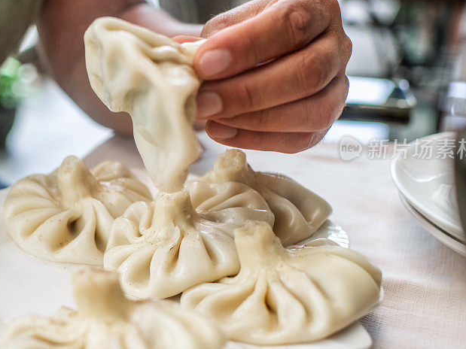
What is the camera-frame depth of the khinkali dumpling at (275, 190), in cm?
50.8
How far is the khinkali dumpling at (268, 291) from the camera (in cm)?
43.2
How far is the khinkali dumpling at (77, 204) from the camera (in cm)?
50.5
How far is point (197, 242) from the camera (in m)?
0.464
